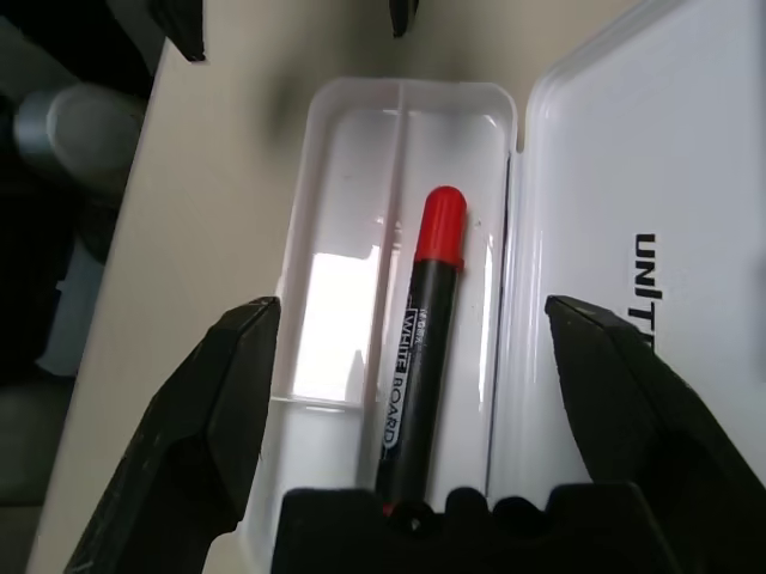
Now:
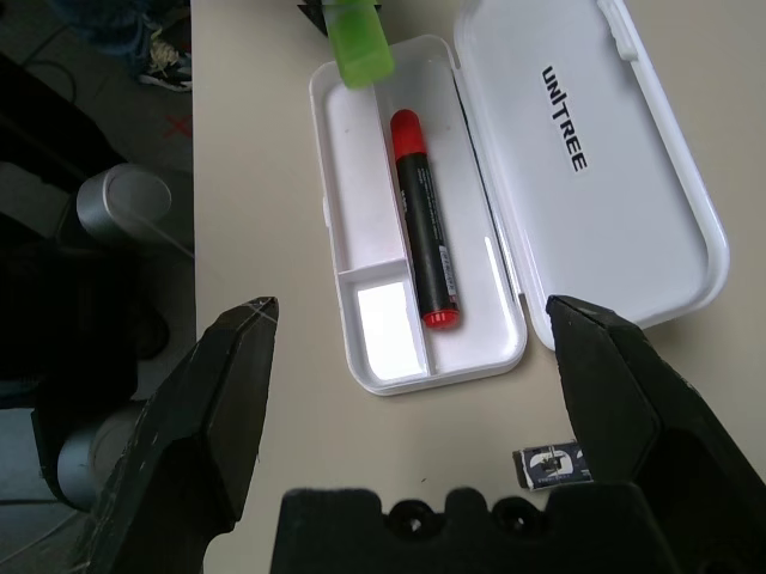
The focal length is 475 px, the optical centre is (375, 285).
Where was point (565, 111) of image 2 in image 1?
[650, 321]
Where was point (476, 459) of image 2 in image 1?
out of view
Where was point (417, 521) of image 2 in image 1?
on the gripper
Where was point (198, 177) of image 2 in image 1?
[135, 176]
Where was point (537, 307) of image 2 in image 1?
hidden
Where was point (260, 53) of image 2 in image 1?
[265, 23]
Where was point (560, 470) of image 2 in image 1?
out of view
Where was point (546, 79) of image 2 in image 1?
[639, 251]
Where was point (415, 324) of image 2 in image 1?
hidden
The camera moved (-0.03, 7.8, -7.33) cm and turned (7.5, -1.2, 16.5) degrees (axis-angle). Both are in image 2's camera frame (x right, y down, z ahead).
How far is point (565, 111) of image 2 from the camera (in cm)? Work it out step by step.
In image 1: (650, 321)
Lens distortion: small
Corrected for the turn = (650, 321) rotated by (-7.5, 1.2, -16.5) degrees = (673, 301)
Shift in y = 301 - 111 = 190 px
Pixels from centre = 301 - 285 = 16 px
Depth = (focal length * move down - pixels from centre * move ahead) / shift = (475 * 7.8 - 16 * (-7.33)) / 190 = (3705 - (-117.28)) / 190 = 3822.28 / 190 = 20.1 cm
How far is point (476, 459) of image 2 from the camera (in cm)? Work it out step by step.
In image 1: out of view, so can't triangulate
Estimated depth ≈ 21.5 cm
